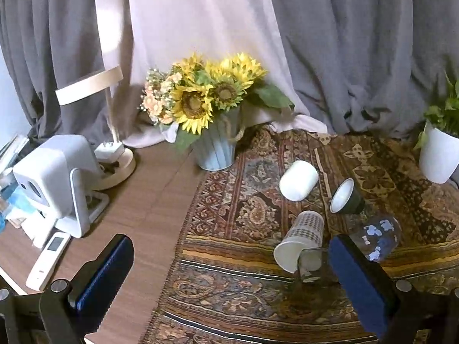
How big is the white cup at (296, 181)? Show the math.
Real span ≈ 8.4 cm
Edge pixels: (286, 197), (310, 164)
Span in the image = √((310 − 286)² + (197 − 164)²) = 41 px
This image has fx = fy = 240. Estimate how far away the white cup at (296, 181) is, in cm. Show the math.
Distance = focal length × real span / span in the image = 240 × 8.4 / 41 = 49.2 cm
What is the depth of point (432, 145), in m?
0.43
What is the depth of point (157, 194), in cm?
53.3
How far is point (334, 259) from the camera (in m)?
0.10
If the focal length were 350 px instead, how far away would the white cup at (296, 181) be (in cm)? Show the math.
Distance = focal length × real span / span in the image = 350 × 8.4 / 41 = 71.7 cm
